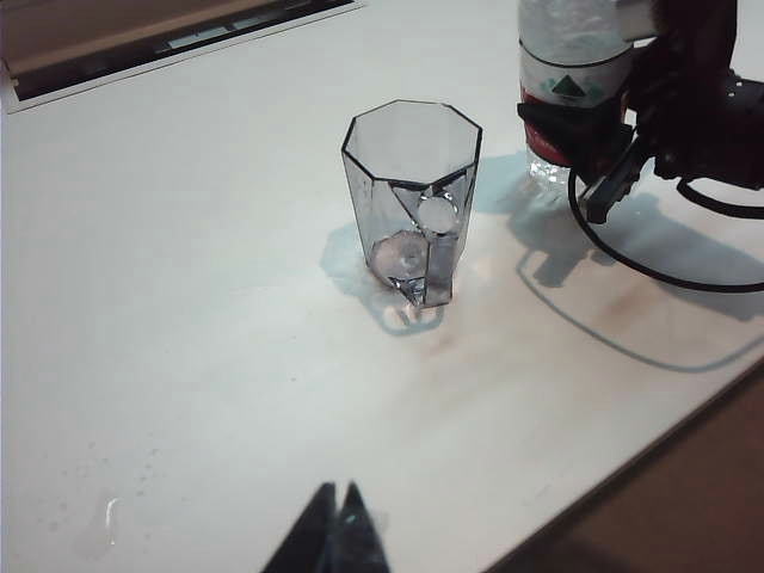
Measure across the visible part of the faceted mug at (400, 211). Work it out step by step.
True size ≈ 12.1 cm
Edges: (389, 288), (418, 102)
Apparent size = sqrt((418 - 389)^2 + (288 - 102)^2) = 188 px
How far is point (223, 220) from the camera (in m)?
0.42
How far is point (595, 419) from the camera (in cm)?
31.1
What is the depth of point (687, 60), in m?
0.29
